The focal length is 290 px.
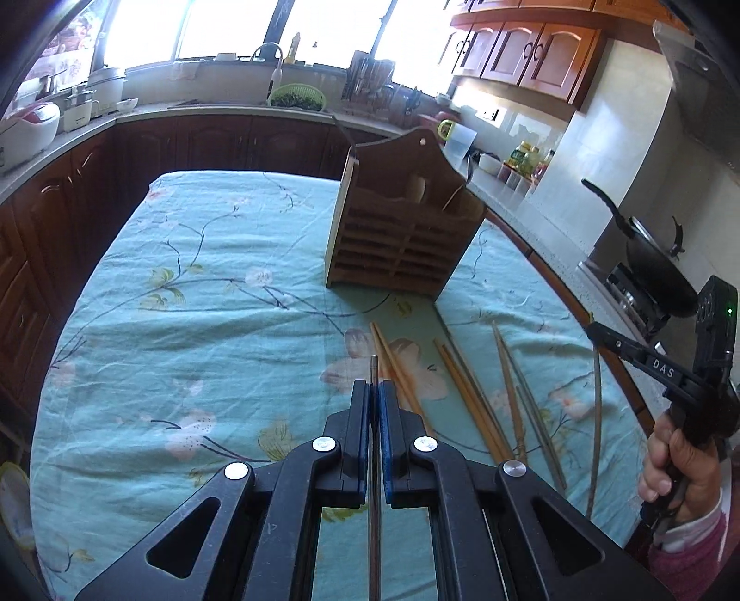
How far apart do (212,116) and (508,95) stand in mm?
1562

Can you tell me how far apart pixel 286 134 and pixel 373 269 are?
1.11 m

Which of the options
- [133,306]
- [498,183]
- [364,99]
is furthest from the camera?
[364,99]

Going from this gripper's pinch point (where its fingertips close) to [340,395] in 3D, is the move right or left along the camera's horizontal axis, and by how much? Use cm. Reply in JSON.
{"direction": "left", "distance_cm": 2.8}

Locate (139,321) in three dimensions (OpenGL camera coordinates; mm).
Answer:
(-217, -4, -196)

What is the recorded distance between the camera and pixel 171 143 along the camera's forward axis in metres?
0.84

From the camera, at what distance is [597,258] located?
0.71 metres

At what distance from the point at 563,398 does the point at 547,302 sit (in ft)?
0.78

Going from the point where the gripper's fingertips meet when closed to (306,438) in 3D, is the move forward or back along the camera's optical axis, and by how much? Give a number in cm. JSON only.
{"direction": "forward", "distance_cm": 5.9}

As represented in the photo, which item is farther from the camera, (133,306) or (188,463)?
(133,306)

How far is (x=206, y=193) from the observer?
383 mm

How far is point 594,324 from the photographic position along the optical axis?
209mm

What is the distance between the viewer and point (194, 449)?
0.15m

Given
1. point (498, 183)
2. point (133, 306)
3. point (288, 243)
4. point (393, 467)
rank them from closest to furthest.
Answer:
1. point (393, 467)
2. point (133, 306)
3. point (288, 243)
4. point (498, 183)

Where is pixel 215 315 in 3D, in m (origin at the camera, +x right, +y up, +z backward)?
(-0.147, 0.001, -0.235)

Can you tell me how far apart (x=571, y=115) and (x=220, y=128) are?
1.47 metres

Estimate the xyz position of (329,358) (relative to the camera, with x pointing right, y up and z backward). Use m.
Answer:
(-0.040, -0.036, -0.247)

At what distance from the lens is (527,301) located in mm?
441

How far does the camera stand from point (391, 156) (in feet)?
0.89

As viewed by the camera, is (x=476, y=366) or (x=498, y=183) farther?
(x=498, y=183)

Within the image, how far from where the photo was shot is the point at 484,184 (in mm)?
835

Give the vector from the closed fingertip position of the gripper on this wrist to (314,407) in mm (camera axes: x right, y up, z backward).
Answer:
(-46, -36, -78)

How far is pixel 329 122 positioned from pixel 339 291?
1.12 metres

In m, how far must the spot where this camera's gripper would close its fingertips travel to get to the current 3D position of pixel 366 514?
0.10

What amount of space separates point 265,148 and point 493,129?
127.9 cm

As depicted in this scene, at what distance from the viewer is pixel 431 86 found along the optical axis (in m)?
1.51

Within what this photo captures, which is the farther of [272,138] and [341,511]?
[272,138]
